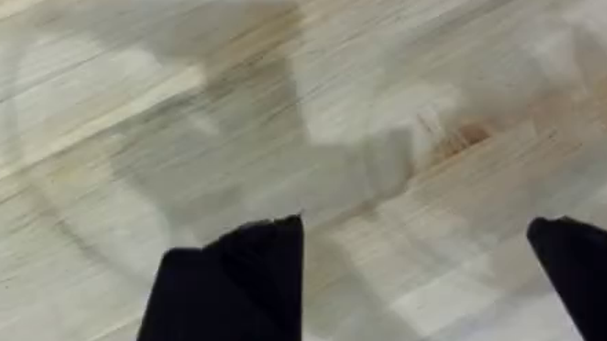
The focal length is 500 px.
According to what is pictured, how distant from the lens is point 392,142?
1.303ft

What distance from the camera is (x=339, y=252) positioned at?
40.5 cm

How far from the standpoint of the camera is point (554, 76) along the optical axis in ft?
1.356

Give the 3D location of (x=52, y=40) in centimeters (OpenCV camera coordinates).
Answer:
(-16.9, -8.8, 34.3)

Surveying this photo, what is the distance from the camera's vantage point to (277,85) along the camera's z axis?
375 mm

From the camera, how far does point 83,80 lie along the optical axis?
0.350m

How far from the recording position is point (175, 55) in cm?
35.8

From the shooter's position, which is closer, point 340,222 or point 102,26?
point 102,26

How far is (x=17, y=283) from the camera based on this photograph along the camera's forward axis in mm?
363

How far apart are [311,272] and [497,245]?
0.537 ft

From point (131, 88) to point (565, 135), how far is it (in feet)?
1.147

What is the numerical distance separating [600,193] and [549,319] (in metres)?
0.122

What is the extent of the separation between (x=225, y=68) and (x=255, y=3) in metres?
0.050

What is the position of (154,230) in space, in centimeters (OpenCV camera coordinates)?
(-11.2, 4.5, 37.5)

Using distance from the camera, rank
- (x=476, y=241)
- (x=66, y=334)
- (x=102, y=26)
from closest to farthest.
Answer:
(x=102, y=26) → (x=66, y=334) → (x=476, y=241)

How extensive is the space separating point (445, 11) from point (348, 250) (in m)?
0.201

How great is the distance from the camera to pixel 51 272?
36.7 cm

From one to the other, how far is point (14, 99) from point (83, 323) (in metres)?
0.171

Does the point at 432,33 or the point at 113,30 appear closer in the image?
the point at 113,30

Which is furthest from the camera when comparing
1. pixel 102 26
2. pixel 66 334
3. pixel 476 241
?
pixel 476 241

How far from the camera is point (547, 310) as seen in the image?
1.476 ft

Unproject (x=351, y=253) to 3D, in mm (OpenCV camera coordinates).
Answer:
(39, 68, 407)
